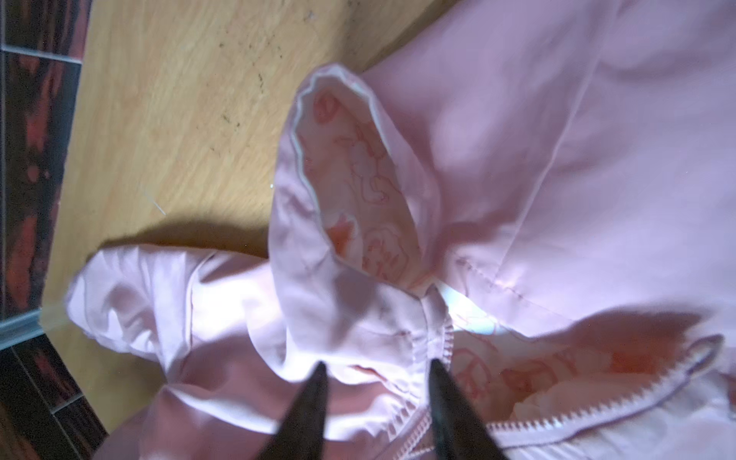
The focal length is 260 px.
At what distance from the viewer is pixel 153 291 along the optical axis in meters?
0.26

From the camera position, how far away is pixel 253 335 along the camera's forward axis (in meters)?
0.20

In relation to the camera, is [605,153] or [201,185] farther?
[201,185]

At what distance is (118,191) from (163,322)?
0.17 meters

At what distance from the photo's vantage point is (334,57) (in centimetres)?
15.8

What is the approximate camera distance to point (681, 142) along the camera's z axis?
0.327 ft

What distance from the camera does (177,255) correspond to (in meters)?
0.24

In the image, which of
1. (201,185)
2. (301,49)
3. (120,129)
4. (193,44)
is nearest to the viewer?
(301,49)

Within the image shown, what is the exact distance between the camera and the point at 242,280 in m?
0.20

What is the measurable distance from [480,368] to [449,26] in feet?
0.59

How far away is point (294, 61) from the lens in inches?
6.66

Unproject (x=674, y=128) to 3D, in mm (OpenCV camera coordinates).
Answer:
(116, -36, 100)

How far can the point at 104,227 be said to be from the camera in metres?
0.34

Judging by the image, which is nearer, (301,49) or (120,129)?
(301,49)

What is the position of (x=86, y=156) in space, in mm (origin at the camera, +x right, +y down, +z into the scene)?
(-351, -81, 313)

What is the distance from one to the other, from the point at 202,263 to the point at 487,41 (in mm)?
255

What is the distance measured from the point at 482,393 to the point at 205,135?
0.914 feet

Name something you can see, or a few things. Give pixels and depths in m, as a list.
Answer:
- unfastened zipper [621, 405]: 0.095 m
